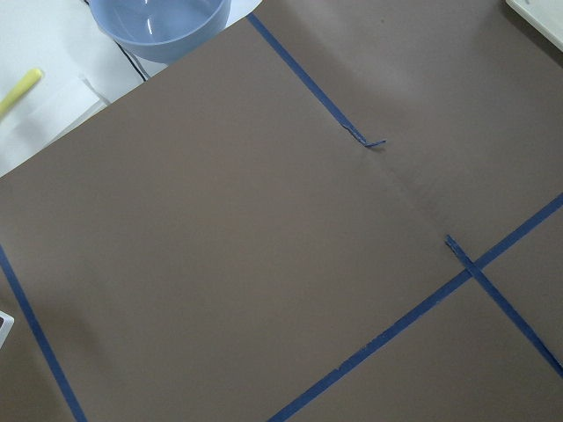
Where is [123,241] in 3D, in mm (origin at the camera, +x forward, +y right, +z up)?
(447, -173, -31)

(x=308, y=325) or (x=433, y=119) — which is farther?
(x=433, y=119)

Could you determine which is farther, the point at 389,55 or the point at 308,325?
the point at 389,55

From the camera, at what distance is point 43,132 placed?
0.576m

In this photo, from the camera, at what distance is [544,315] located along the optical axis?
0.387 meters

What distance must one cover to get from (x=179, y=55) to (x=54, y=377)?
1.313 ft

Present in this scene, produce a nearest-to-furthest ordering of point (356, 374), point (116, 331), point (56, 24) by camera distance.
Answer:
1. point (356, 374)
2. point (116, 331)
3. point (56, 24)

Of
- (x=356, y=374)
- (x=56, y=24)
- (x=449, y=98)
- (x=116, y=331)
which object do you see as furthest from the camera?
(x=56, y=24)

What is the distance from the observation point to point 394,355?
391 mm

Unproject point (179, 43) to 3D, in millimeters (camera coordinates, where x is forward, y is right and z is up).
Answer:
(504, -127, 209)

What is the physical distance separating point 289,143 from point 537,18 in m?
0.311

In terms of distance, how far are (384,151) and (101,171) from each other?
1.053 feet

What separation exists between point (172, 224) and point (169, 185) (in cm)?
4.6

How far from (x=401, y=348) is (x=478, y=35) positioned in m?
0.359

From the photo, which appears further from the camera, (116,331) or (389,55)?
(389,55)

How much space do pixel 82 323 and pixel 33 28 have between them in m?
0.479

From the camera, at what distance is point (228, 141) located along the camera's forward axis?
46.3 centimetres

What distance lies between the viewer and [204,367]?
0.404 m

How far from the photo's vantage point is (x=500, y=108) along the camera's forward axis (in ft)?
1.448

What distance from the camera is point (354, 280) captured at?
1.351 ft

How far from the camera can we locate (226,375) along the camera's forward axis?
40.0cm

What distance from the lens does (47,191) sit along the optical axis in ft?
1.547

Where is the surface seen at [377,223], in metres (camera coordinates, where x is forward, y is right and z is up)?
(0.423, 0.100, -0.011)
